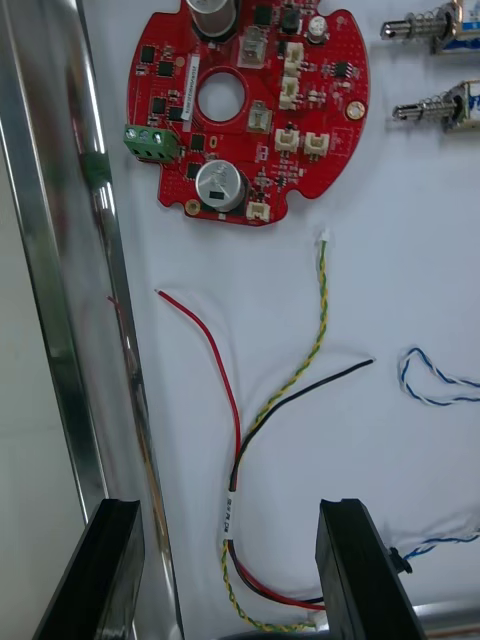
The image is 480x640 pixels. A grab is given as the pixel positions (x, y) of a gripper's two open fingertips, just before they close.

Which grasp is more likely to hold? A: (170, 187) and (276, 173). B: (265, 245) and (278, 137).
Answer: A

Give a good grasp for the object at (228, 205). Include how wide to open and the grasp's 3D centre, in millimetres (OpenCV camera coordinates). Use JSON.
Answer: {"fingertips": [[188, 224], [262, 154]], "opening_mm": 37, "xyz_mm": [-3, -48, 146]}

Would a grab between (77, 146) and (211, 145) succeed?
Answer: No

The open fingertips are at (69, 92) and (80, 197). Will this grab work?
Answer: No

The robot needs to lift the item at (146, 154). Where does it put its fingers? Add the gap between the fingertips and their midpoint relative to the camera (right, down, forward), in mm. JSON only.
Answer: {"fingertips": [[154, 188], [155, 102]], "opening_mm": 31, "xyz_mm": [-29, -66, 148]}

